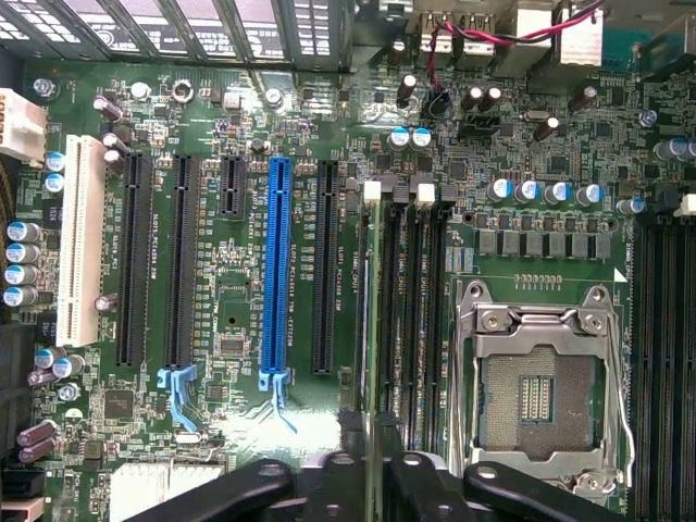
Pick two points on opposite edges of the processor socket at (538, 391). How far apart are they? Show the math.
Actual size ≈ 7.8 cm
Edges: (450, 387), (623, 395)
Apparent size = √((623 - 450)² + (395 - 387)²) = 173 px
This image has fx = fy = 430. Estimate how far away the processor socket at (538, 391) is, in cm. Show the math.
Distance = focal length × actual size / apparent size = 430 × 7.8 / 173 = 19.4 cm
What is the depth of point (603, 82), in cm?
19.6
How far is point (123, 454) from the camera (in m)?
0.184
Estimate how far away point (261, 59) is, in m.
0.184
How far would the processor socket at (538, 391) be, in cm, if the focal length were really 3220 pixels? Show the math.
Distance = focal length × actual size / apparent size = 3220 × 7.8 / 173 = 145.2 cm
